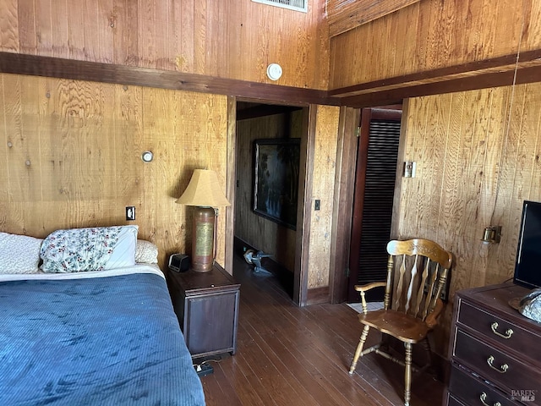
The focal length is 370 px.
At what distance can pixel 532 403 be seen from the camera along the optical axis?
1715 millimetres

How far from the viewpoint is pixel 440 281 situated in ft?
8.61

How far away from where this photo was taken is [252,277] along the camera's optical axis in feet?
15.7

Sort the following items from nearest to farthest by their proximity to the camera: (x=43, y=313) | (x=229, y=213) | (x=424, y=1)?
(x=43, y=313) < (x=424, y=1) < (x=229, y=213)

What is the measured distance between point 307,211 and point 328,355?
143 cm

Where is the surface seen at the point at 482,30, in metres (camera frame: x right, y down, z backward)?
(1.33, -1.08, -2.33)

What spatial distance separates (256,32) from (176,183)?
154 centimetres

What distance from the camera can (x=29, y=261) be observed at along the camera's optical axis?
256cm

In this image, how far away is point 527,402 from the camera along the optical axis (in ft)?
5.69

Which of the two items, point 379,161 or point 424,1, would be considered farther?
point 379,161

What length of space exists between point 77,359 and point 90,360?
0.18ft

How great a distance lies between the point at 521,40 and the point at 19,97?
3.30 m

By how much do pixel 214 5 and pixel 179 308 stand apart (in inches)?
98.5

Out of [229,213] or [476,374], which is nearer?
[476,374]

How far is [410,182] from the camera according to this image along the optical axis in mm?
2988

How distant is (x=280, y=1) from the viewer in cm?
340

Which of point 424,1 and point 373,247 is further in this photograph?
point 373,247

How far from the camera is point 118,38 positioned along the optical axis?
2.90 meters

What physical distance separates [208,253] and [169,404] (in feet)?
5.67

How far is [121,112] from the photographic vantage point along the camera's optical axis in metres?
2.97

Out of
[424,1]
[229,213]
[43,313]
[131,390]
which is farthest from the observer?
[229,213]

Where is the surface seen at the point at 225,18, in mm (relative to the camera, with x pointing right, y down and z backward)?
(-391, -1597, -3217)

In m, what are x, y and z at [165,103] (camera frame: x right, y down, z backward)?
(-0.88, -0.83, -3.11)
